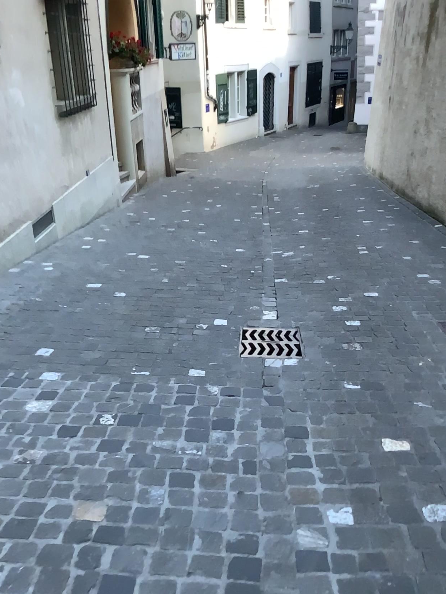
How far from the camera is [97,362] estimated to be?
10.5 ft

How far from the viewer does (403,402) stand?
8.87 feet

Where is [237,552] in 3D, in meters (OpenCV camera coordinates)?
(0.04, 0.79, 1.79)

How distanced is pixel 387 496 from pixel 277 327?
6.00ft

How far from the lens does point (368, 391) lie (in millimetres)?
2836

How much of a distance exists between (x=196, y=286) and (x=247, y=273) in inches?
22.4

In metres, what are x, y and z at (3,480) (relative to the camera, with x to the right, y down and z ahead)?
(-0.81, 0.68, 2.11)

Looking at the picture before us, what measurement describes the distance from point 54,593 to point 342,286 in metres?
3.37

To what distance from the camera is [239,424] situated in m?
2.56

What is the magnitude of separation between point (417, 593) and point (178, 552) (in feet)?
2.29

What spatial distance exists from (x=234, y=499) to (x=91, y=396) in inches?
40.6

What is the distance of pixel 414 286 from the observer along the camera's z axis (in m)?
4.44

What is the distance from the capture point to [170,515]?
1.95 m

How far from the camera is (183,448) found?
7.72 feet

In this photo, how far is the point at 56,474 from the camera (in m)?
2.15

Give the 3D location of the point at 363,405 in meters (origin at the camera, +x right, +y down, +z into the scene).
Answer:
(0.65, 0.50, 2.70)

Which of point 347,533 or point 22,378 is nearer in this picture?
point 347,533

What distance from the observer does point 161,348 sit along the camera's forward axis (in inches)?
134

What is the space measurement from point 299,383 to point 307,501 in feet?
3.20
